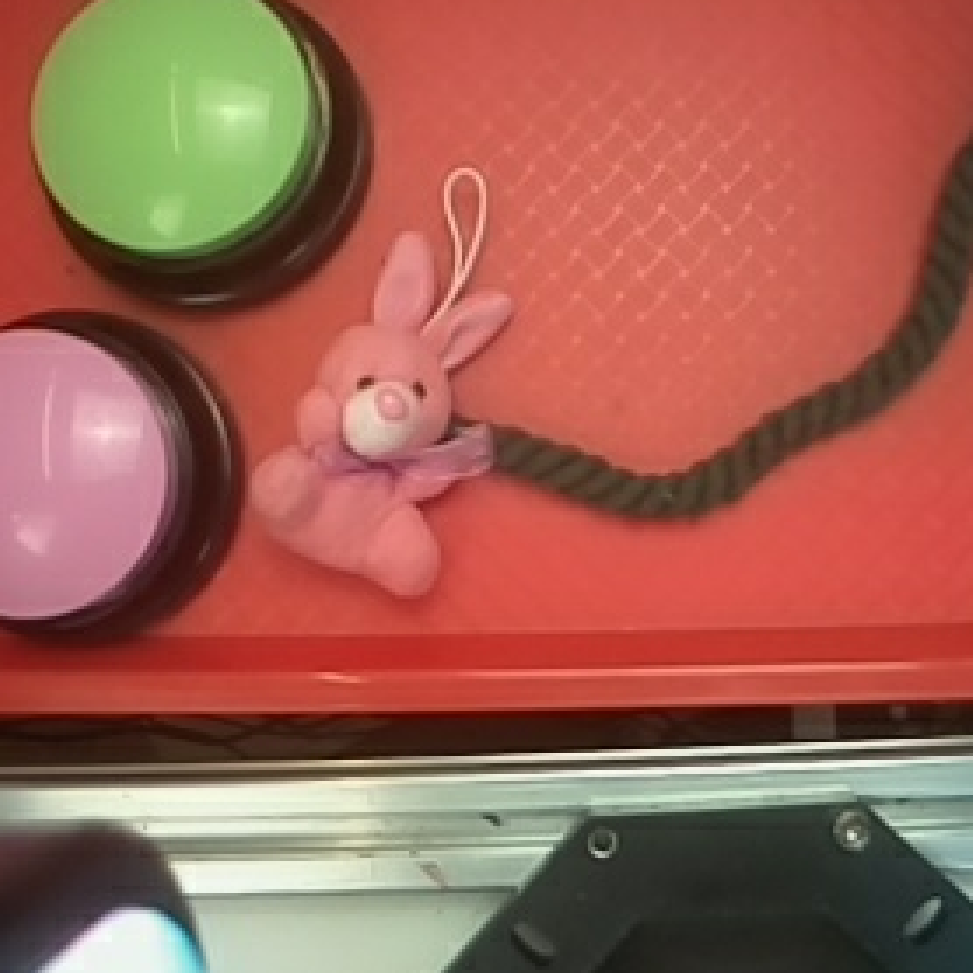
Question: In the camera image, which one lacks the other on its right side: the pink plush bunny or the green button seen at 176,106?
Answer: The pink plush bunny.

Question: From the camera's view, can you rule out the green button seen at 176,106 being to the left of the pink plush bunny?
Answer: No.

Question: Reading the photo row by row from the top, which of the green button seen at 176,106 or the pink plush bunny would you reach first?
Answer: The green button.

